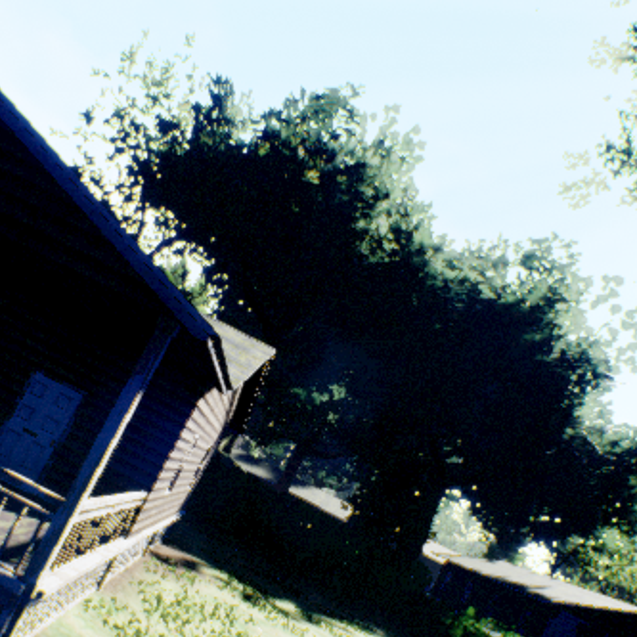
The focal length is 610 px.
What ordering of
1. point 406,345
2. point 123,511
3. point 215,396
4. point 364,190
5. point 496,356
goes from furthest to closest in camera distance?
point 364,190
point 406,345
point 496,356
point 215,396
point 123,511

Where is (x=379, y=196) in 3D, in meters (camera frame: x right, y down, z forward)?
(4.13, -8.42, 45.92)

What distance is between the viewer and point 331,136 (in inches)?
1844

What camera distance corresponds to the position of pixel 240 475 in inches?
1137

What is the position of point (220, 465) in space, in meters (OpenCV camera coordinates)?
(-4.80, 7.22, 28.86)

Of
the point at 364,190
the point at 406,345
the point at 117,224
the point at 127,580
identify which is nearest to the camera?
the point at 117,224

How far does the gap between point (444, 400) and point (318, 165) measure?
1803cm

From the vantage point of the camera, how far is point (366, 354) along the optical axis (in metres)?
40.0

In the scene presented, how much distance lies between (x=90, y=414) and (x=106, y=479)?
132cm

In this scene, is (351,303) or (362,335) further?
(351,303)

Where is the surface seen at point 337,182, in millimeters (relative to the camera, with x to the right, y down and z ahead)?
(1121, -9274, 45199)

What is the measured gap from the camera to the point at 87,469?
21.7 feet

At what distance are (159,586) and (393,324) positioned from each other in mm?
28432

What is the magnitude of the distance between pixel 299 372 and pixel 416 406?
10018 mm

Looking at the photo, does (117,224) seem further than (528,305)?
No

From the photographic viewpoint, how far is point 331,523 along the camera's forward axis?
93.8ft

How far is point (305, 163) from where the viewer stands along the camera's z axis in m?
42.3

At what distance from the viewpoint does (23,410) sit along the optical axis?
1142 cm

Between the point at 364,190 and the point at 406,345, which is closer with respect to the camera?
the point at 406,345

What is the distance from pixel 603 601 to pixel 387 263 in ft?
81.1

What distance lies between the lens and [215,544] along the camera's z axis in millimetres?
24344

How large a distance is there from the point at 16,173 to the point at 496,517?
132ft

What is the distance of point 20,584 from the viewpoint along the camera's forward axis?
240 inches
